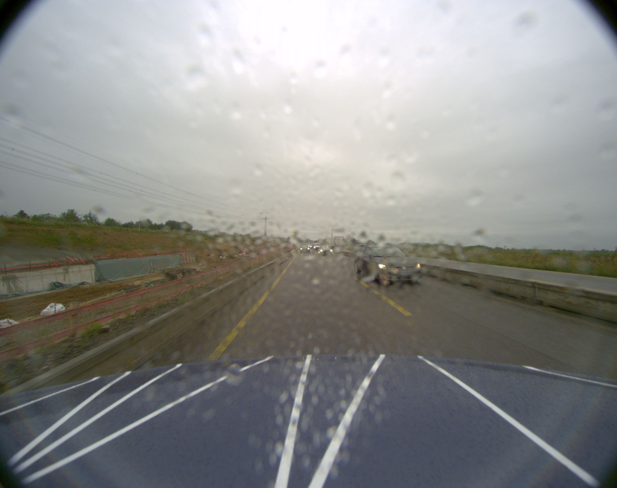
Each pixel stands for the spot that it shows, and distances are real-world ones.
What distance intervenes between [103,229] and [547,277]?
58.7 meters

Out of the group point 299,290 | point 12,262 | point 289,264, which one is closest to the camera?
point 299,290

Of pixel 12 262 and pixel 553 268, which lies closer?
pixel 553 268

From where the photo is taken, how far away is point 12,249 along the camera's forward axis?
81.5 ft

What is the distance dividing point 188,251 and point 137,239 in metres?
10.1

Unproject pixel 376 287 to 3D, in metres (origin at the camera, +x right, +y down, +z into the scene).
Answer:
(2.51, 1.54, 8.18)

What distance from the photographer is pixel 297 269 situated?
14.6 meters

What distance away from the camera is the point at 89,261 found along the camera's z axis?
2949cm

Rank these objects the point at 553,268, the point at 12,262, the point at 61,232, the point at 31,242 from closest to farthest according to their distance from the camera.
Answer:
the point at 553,268 < the point at 12,262 < the point at 31,242 < the point at 61,232

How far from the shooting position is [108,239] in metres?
38.2

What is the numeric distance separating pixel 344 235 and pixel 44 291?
56.6 m

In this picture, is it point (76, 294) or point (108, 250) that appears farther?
point (108, 250)

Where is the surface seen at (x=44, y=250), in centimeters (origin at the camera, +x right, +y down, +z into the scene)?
(-3353, 54, 2743)

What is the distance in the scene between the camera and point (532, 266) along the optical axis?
1329cm

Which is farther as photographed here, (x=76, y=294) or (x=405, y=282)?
(x=76, y=294)

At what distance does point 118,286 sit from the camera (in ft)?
81.7

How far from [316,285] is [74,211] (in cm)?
11005

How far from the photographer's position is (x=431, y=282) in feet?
29.3

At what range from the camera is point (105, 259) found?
31743mm

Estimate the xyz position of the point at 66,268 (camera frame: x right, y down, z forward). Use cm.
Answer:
(-2970, 265, 2647)

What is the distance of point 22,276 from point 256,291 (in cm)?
3097

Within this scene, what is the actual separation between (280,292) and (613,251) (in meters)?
42.7

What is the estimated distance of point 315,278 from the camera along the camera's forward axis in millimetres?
10613
